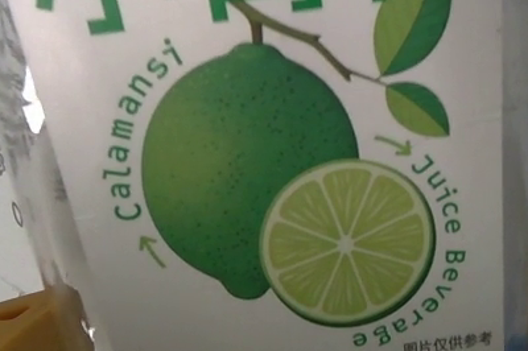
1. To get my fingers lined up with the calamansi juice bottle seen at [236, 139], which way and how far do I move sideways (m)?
left by 0.011 m
